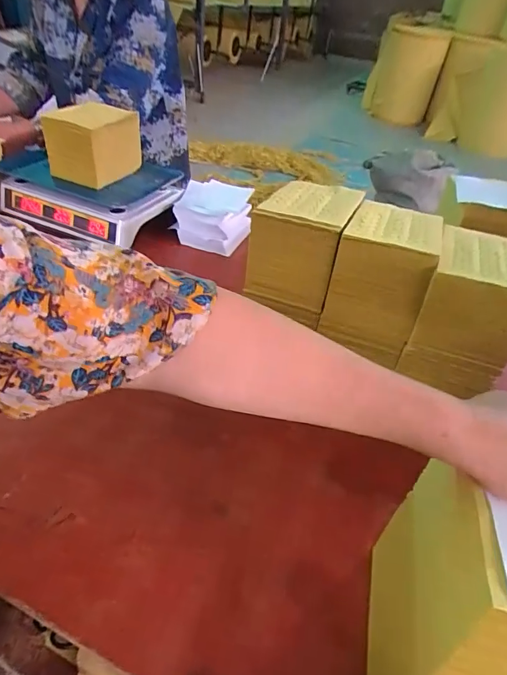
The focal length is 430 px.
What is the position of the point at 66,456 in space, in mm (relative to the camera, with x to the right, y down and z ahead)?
(-219, 141, 505)

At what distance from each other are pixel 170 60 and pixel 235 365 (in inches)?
42.21

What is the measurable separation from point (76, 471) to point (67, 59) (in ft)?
3.565

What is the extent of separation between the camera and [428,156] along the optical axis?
2253 millimetres

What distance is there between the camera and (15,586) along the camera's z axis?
0.396 metres

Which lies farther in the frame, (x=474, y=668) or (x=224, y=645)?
(x=224, y=645)

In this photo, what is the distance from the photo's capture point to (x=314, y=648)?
0.391 meters

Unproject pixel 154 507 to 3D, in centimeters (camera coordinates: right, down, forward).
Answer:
(-11.1, 19.1, 48.0)

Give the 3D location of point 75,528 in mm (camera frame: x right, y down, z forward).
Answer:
(-183, 197, 441)

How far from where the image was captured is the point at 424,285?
523mm

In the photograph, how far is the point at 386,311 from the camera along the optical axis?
561mm

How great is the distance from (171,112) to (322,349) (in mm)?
1116

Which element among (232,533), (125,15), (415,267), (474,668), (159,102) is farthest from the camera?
(159,102)

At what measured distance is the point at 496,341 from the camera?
1.685 ft

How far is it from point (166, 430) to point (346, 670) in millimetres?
323

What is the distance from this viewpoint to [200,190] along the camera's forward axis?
3.045ft

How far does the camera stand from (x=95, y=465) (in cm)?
50.8

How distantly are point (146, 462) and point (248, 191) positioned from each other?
638 millimetres

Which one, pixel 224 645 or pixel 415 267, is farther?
pixel 415 267

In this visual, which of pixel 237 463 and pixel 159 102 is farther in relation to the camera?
pixel 159 102

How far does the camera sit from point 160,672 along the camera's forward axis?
0.362 meters

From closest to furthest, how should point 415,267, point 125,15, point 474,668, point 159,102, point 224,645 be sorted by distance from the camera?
point 474,668 < point 224,645 < point 415,267 < point 125,15 < point 159,102

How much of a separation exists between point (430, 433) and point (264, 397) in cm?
11.2
